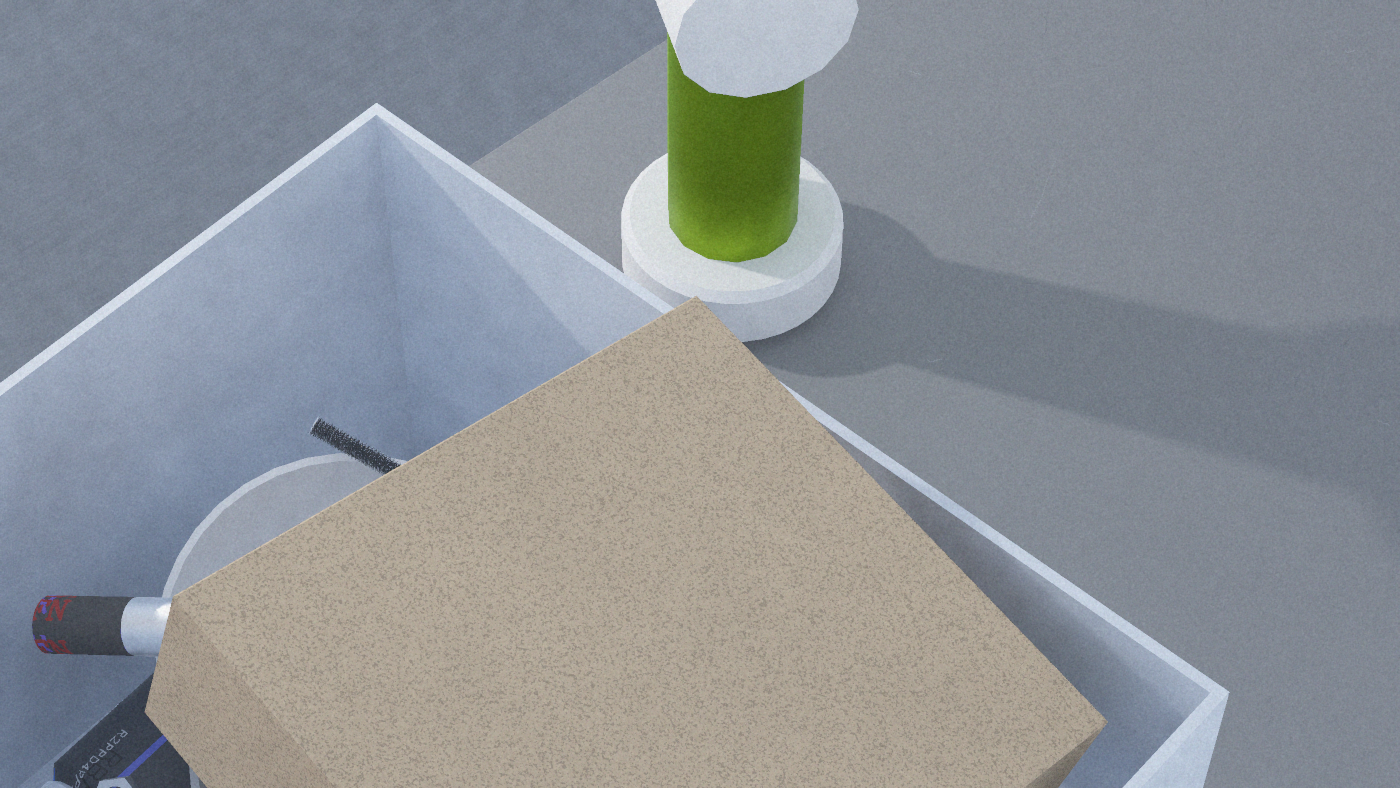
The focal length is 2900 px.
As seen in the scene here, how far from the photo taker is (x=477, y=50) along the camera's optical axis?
1.904m

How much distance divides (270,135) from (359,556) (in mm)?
943

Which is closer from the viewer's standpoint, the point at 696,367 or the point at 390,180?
the point at 696,367

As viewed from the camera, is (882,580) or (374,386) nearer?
(882,580)

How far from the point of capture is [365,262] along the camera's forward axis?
1.162 meters

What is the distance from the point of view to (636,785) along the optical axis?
0.880 m

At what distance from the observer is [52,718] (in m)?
1.167

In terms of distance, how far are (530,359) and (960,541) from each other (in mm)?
223

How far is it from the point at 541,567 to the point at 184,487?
0.279 m

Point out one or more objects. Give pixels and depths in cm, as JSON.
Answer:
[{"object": "battery", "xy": [100, 625], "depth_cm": 102.5}]

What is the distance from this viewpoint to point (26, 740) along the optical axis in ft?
3.808

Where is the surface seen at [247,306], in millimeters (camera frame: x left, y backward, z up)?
(174, -1114, 34)

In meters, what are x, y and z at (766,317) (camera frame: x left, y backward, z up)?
(-0.030, -1.312, 0.035)

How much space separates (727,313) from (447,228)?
21.2 centimetres

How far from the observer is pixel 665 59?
1439mm

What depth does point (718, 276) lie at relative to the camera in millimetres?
1305

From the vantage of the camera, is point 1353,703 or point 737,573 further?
point 1353,703

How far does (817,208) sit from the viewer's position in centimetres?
133.1
